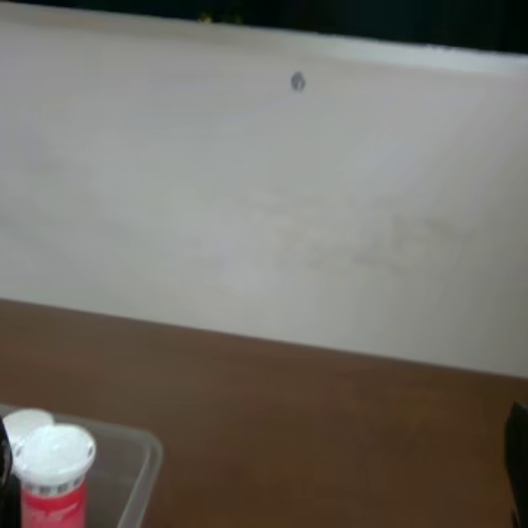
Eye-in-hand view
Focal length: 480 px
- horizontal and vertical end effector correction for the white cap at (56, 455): Left by 8.0 cm, then down by 9.1 cm
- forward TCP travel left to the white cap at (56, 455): 8.0 cm
